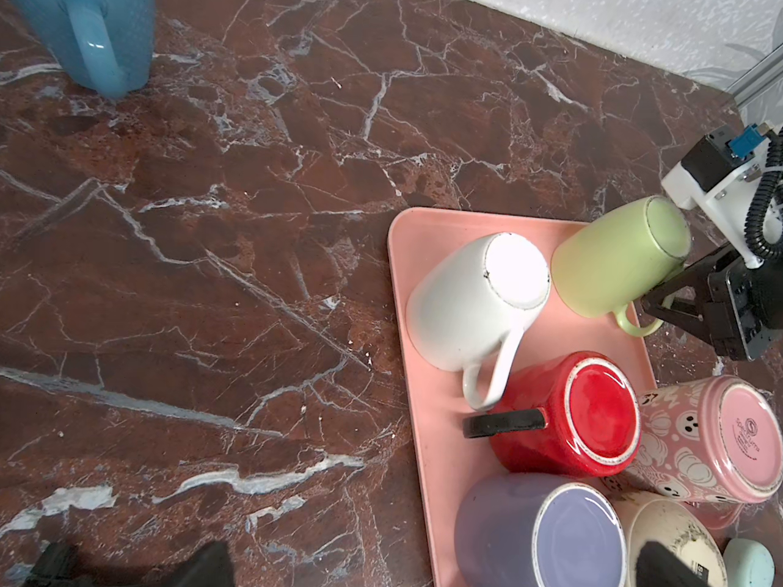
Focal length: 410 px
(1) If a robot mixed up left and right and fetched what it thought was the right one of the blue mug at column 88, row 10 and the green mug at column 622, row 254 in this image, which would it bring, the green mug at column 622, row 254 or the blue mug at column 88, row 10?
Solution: the blue mug
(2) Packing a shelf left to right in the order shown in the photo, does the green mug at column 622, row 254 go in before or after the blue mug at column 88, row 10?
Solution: after
